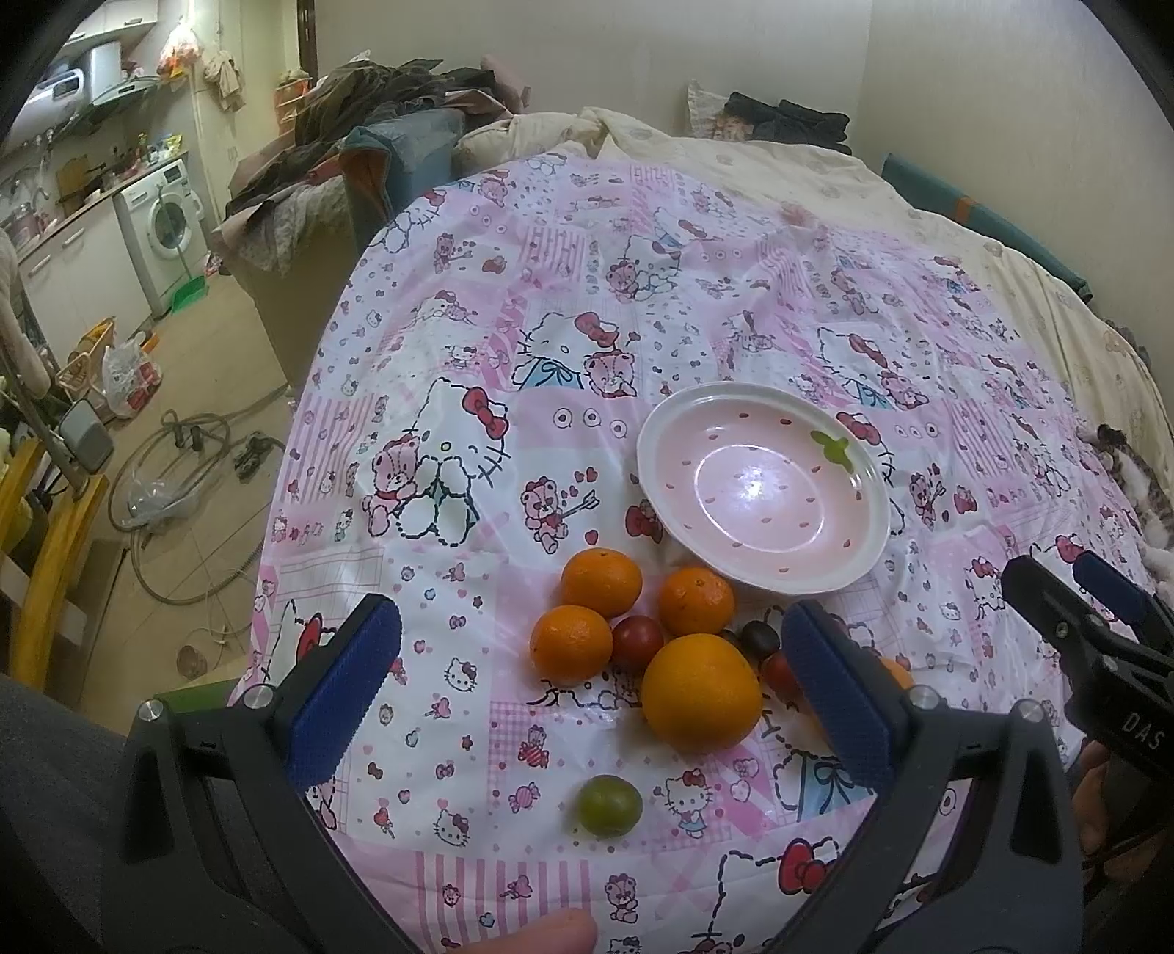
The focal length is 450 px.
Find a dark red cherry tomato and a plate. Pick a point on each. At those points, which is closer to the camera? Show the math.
Dark red cherry tomato: at (637, 644), depth ≈ 22.5 cm
Plate: at (874, 544), depth ≈ 26.7 cm
Depths: 22.5 < 26.7
Answer: dark red cherry tomato
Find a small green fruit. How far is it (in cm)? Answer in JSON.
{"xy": [608, 806], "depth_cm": 16.0}
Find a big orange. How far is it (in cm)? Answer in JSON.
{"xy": [701, 692], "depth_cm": 18.3}
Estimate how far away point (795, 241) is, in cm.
56.7
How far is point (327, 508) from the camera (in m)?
0.290
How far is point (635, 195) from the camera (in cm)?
61.4
